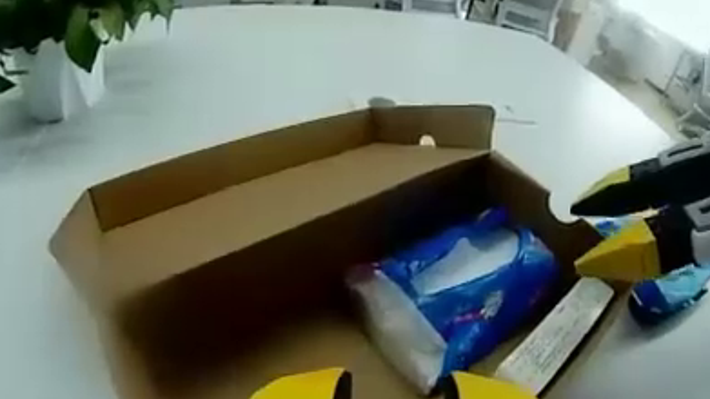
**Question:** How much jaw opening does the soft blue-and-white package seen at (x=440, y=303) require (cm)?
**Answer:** About 8.7 centimetres

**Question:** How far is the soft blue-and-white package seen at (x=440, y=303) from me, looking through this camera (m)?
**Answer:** About 0.224 metres

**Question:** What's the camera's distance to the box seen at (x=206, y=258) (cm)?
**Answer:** About 17.4 centimetres

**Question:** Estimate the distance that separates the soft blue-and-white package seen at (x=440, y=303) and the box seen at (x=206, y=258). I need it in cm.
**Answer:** About 13.6 centimetres

